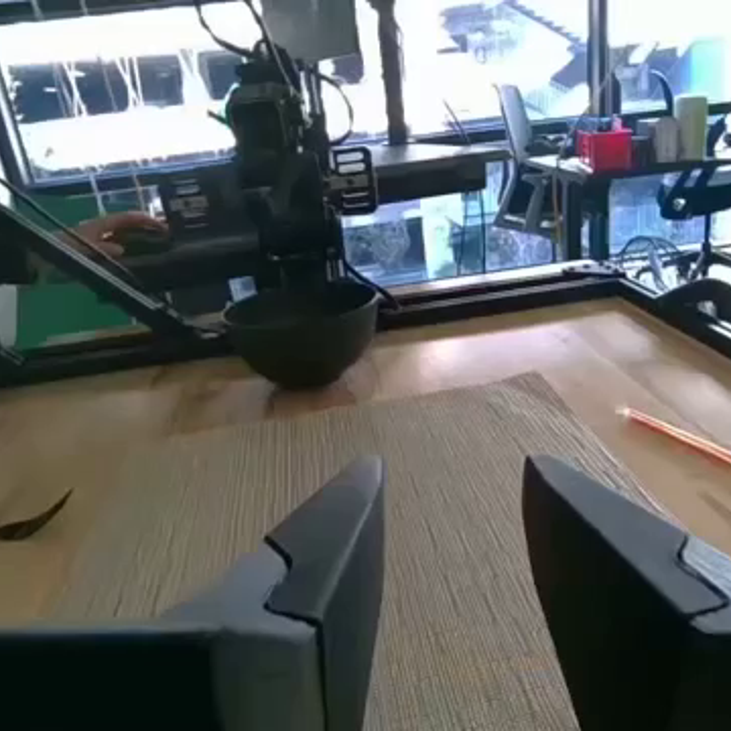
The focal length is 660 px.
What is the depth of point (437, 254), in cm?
326.7
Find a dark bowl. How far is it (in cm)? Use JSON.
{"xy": [299, 331], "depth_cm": 57.7}
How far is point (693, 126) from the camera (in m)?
2.359
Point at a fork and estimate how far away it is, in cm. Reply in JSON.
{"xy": [15, 530], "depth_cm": 45.4}
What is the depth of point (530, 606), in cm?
33.3
